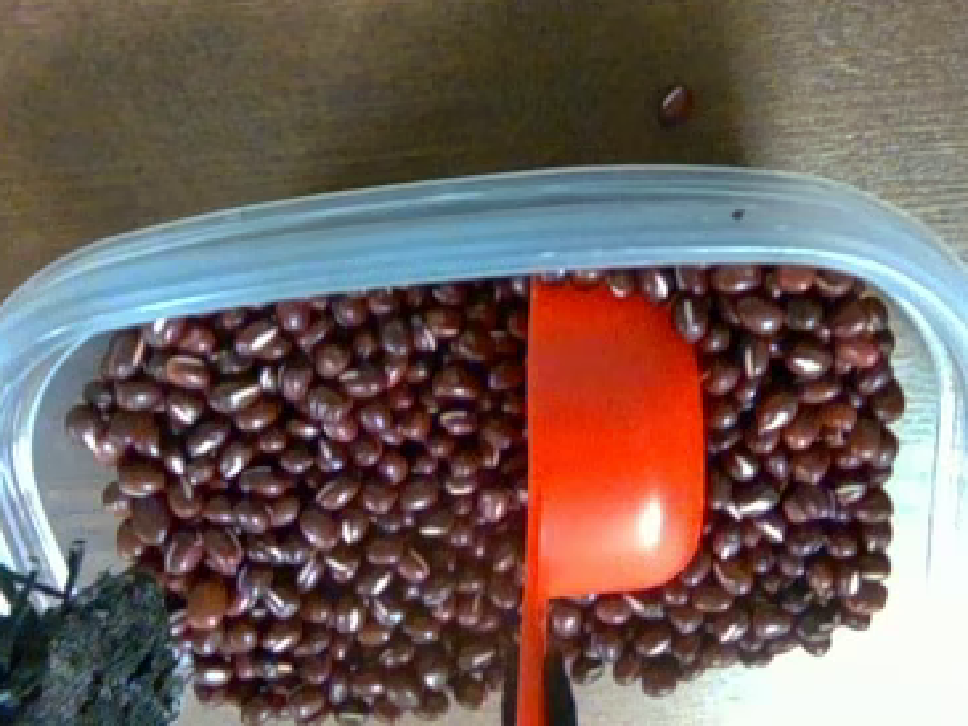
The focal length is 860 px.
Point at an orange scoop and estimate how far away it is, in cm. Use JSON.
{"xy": [611, 364], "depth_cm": 13.8}
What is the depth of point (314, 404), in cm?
14.6
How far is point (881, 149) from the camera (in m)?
0.183
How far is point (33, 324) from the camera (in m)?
0.115
